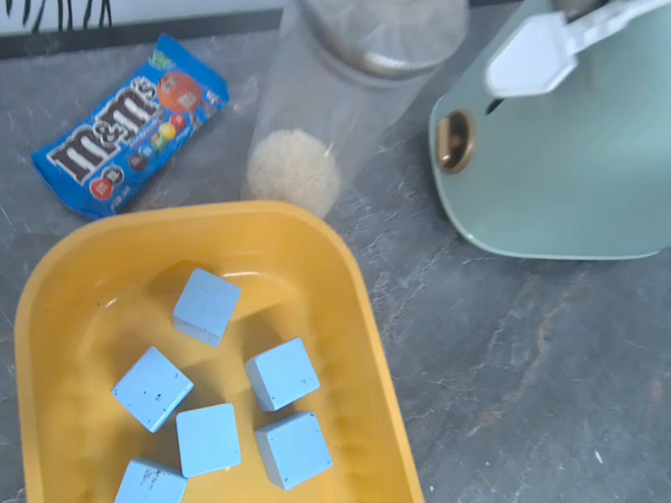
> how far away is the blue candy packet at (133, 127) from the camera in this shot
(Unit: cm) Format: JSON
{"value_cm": 26.4}
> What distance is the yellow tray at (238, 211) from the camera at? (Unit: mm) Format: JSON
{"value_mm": 206}
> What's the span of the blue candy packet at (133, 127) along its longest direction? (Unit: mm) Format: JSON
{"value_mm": 133}
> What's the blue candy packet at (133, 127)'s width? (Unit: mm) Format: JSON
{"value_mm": 56}
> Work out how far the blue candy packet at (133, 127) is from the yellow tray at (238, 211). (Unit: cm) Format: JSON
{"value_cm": 11.4}
